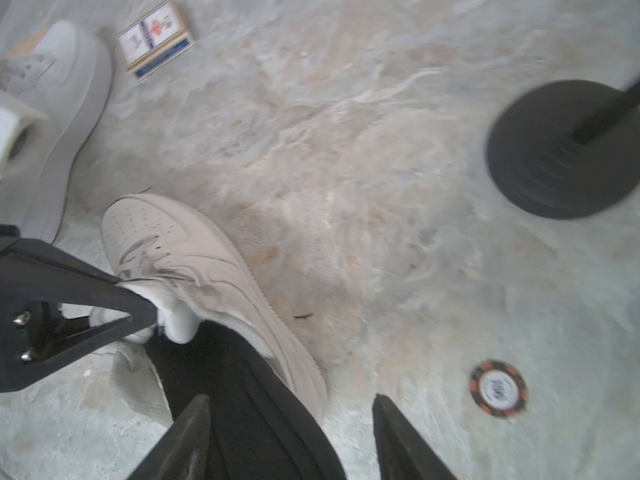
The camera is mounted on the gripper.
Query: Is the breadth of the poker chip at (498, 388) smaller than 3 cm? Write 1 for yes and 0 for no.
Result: 0
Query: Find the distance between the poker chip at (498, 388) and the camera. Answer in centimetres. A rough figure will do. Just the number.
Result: 22
